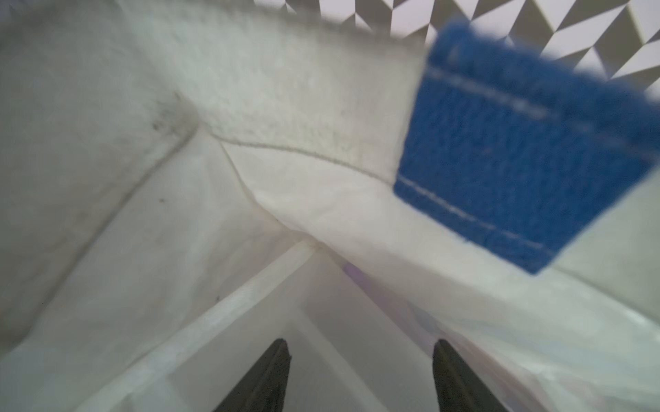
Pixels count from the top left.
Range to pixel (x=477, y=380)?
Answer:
0.068 meters
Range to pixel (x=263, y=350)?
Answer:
0.205 meters
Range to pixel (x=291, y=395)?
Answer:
0.195 meters
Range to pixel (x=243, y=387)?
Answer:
0.065 meters
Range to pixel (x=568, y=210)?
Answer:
0.055 meters
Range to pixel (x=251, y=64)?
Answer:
0.061 meters
